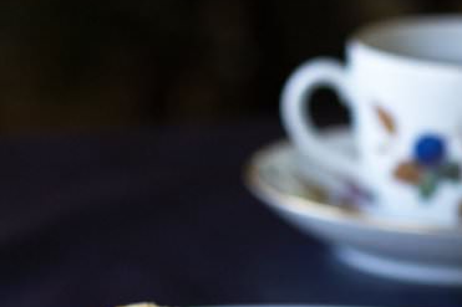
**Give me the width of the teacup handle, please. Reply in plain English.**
To fit around the teacup handle, the fingers should spread 2.3 centimeters.

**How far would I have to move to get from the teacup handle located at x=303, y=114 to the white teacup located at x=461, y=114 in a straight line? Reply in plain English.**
Measured point to point, the teacup handle located at x=303, y=114 and the white teacup located at x=461, y=114 are 7.4 centimeters apart.

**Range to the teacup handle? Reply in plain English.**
The camera depth at the teacup handle is 65.4 centimeters.

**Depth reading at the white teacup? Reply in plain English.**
The distance from the camera to the white teacup comes out to 59.9 centimeters.

